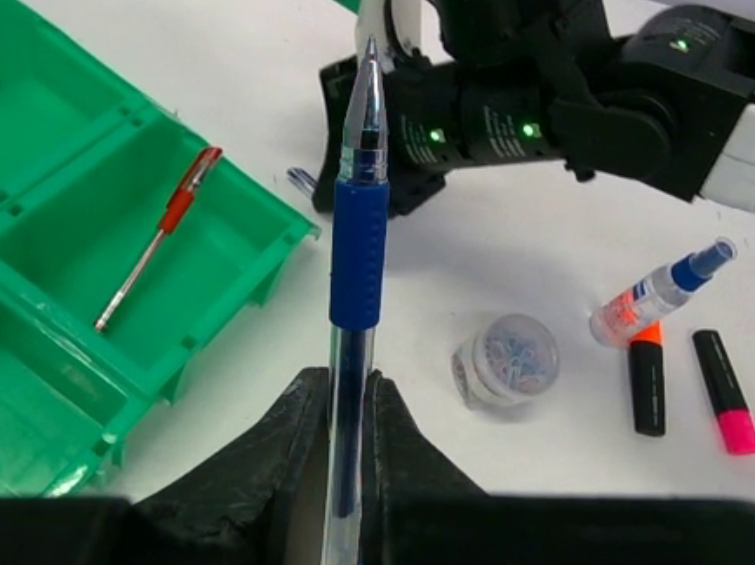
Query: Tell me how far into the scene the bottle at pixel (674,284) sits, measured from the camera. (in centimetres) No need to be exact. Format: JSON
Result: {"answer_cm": 47}
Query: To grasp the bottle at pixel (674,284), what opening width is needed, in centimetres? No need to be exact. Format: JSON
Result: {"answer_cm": 3}
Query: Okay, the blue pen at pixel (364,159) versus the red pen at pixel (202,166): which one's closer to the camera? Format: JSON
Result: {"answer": "blue pen"}
